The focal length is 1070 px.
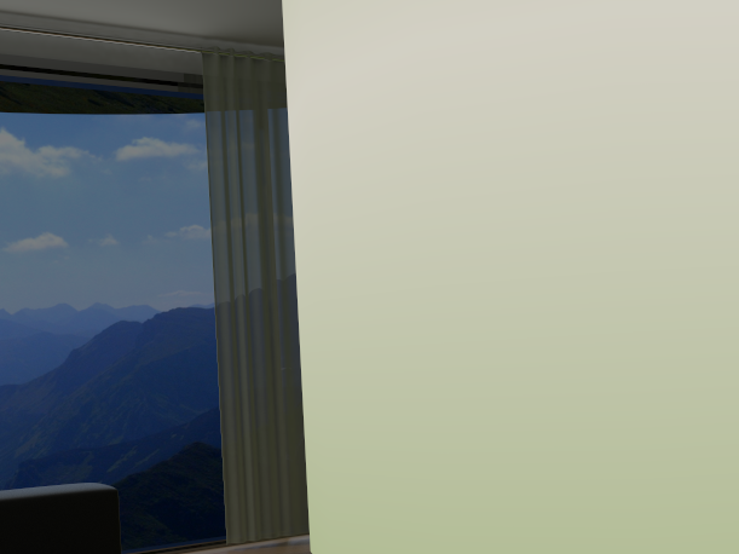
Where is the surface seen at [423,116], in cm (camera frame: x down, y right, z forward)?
(-6, 2, 38)

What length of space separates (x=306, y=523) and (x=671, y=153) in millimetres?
5514

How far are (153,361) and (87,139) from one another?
243 cm

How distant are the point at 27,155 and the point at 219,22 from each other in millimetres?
6536

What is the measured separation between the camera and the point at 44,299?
11.2 metres

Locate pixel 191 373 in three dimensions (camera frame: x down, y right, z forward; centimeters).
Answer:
(103, -190, 1147)

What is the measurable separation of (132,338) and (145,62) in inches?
245

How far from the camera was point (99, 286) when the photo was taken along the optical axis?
1139 centimetres

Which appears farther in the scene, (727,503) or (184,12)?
(184,12)

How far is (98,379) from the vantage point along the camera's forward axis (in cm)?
1130

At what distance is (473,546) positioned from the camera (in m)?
0.37

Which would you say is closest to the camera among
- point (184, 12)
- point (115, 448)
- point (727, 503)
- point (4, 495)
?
point (727, 503)

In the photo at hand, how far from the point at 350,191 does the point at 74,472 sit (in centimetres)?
1135

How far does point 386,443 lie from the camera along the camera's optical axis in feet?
1.30

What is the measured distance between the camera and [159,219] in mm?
11566

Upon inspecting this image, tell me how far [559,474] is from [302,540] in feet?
17.9

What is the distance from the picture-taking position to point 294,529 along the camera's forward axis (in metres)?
5.62

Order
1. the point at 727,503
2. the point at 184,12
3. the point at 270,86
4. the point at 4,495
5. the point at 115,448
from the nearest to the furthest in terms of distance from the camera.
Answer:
the point at 727,503, the point at 4,495, the point at 184,12, the point at 270,86, the point at 115,448

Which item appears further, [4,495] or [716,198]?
[4,495]

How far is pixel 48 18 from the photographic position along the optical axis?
5.23 m

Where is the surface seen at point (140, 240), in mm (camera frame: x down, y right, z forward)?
(-385, -2428, 11522)

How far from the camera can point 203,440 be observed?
37.5 feet

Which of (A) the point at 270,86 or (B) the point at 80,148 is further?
(B) the point at 80,148
